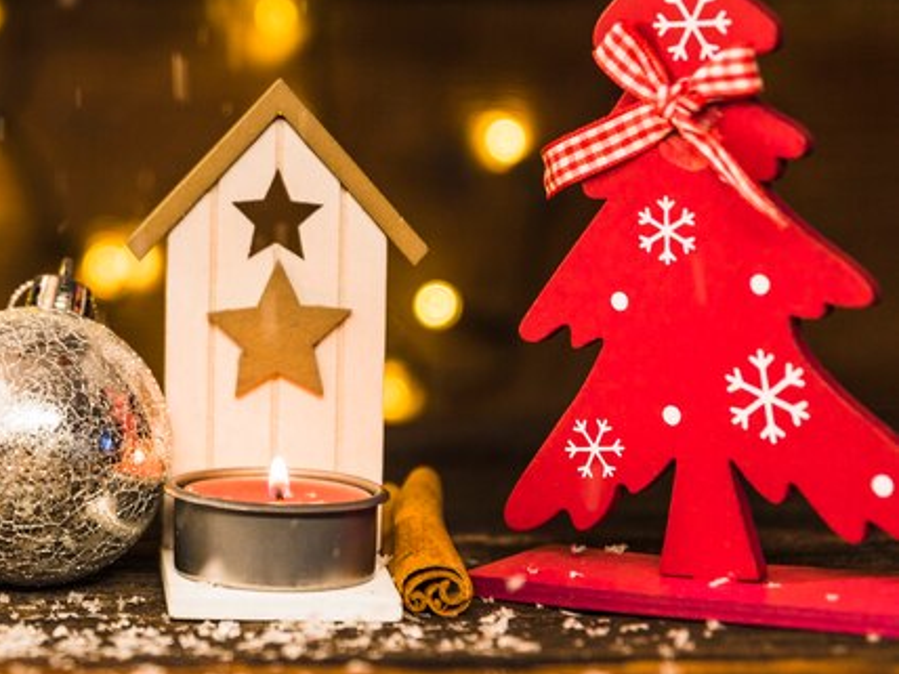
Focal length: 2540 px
Prompt: If you measured the lit tea light candle with a tape, what would you get along its longest side?
Response: Around 37 millimeters.

Prompt: Could you tell me the width of the cinnamon stick?
Response: Around 12 millimeters.

